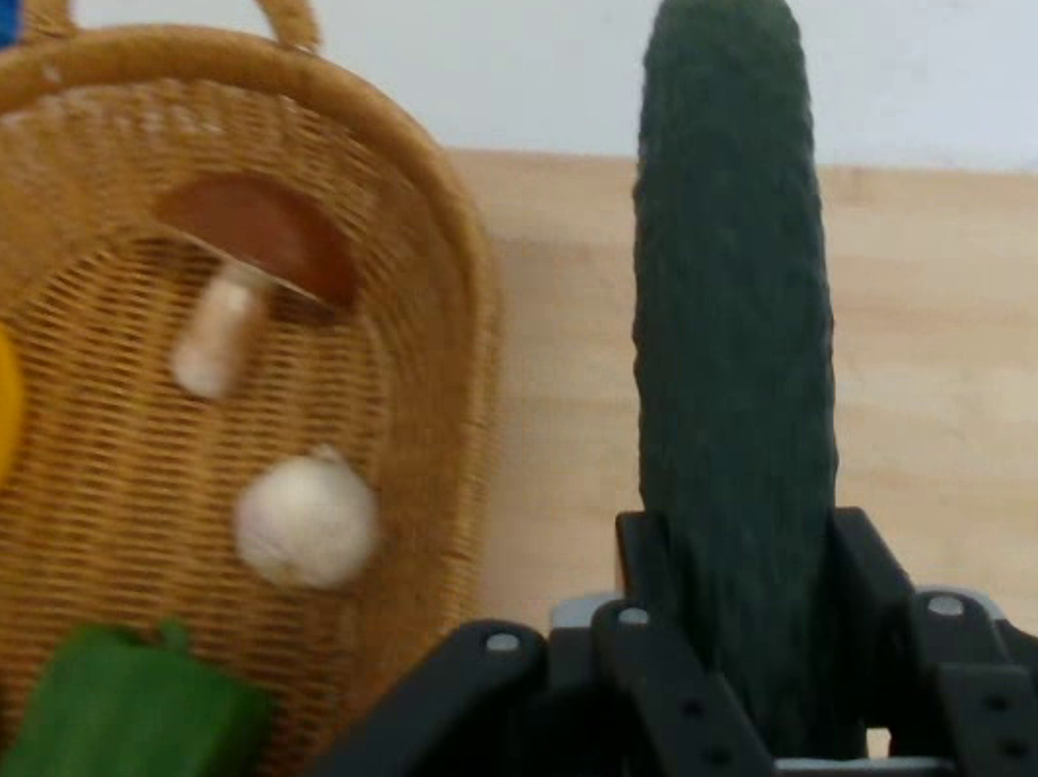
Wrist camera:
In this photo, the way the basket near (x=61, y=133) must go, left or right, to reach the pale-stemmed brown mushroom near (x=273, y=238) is right.
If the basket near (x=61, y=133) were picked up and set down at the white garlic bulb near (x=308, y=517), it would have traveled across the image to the right.
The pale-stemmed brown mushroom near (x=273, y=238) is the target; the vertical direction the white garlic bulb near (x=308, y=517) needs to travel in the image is up.
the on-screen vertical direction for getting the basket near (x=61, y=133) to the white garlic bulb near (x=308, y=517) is down
